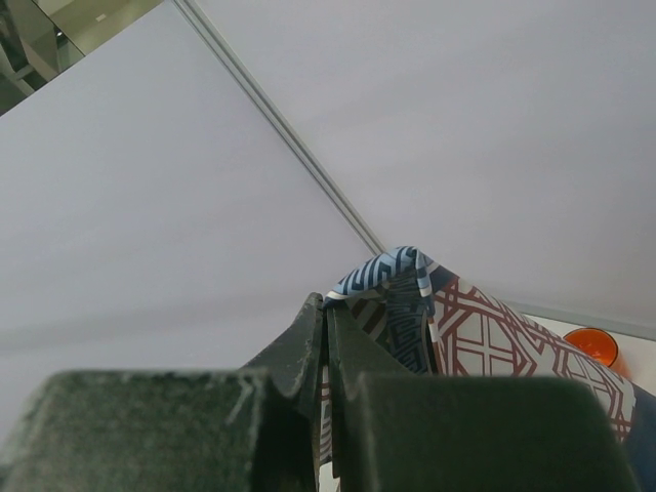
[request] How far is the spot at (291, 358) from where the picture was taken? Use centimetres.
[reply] 8.2
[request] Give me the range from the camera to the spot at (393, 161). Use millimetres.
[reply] 810
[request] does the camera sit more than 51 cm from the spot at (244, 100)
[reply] Yes
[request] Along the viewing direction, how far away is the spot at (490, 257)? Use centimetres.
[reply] 84.2
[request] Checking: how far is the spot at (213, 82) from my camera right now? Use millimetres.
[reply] 877
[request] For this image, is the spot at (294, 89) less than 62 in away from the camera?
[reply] Yes
